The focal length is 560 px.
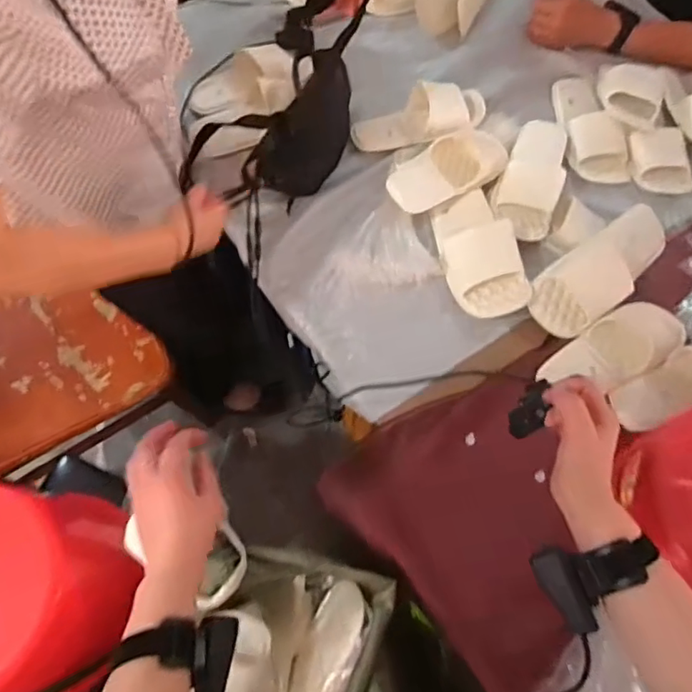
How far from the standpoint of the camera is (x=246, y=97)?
99.7 centimetres

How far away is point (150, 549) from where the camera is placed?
48.2 centimetres

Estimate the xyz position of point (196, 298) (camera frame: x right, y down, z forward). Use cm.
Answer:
(-36.4, -11.6, 136.1)

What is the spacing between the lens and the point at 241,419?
152.4cm

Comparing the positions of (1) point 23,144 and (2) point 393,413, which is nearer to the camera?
(1) point 23,144

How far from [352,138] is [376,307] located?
13.37 inches

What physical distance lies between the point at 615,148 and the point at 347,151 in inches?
18.94

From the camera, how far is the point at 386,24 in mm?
1165

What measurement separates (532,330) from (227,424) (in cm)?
93.1

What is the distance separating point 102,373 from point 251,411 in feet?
1.644

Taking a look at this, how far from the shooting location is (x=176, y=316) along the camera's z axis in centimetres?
134.3

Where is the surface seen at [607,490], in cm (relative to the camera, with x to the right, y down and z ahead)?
(23.1, 12.8, 49.3)

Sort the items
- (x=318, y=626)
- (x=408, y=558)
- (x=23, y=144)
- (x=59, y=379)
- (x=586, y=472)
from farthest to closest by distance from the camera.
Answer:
(x=59, y=379) → (x=318, y=626) → (x=408, y=558) → (x=23, y=144) → (x=586, y=472)

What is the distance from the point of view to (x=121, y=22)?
564 mm

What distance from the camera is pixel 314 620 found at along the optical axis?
0.847 metres

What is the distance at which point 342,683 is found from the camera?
743 millimetres

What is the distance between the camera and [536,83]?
110.3cm

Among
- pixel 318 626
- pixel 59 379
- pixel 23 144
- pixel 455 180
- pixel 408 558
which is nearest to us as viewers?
pixel 23 144

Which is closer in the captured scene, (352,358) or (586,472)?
(586,472)

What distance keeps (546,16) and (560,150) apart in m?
0.326

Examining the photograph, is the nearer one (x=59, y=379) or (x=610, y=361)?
(x=610, y=361)

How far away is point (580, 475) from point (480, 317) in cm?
37.7

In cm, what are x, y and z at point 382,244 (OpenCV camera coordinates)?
(5.8, -16.0, 88.3)
